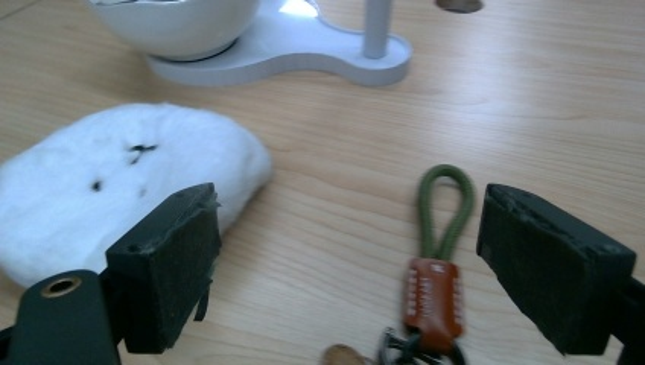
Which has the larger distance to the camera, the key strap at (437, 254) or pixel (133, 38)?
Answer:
Pixel (133, 38)
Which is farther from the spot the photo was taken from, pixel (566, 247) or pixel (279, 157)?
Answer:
Pixel (279, 157)
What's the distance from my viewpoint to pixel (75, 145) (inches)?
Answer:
7.2 inches
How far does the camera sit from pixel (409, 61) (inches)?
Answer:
11.1 inches
